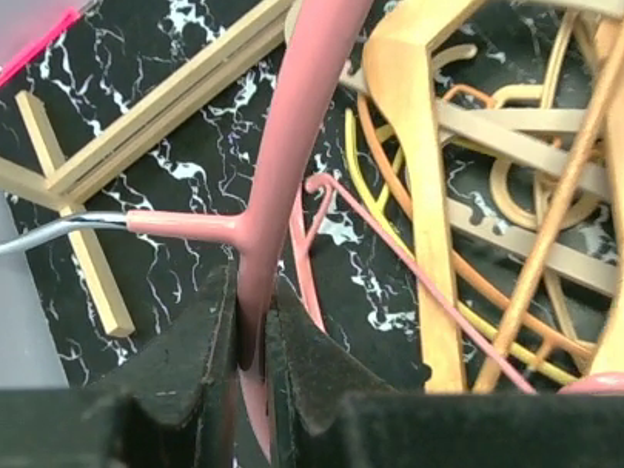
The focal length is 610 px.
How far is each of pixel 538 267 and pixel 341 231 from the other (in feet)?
0.471

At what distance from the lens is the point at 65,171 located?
48.5cm

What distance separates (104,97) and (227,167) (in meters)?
0.162

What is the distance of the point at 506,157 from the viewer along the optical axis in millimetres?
376

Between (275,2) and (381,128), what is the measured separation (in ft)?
0.429

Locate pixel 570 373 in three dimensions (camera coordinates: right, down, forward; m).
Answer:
(0.140, 0.075, 0.342)

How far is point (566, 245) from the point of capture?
1.248 feet

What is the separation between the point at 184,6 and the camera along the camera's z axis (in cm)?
54.3

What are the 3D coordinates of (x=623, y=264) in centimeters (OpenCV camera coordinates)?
(15.7, 1.5, 32.0)

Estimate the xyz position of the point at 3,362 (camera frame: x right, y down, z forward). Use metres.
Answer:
(-0.247, 0.103, 0.466)

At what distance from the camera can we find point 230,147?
1.597 feet

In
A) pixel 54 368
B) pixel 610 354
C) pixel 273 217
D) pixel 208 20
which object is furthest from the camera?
pixel 208 20

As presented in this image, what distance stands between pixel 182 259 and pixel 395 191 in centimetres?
18.3

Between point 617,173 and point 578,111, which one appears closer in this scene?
point 617,173

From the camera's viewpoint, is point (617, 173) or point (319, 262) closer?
point (617, 173)

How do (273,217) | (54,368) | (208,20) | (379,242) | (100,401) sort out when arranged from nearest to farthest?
(100,401) < (273,217) < (379,242) < (54,368) < (208,20)

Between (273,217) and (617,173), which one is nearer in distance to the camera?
(273,217)

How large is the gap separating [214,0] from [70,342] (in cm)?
32.5

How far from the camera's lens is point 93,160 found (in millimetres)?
486

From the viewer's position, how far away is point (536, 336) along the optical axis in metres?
0.374

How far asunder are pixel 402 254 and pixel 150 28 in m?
0.339

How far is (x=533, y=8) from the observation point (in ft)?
1.397

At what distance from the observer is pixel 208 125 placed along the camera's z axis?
0.499 meters
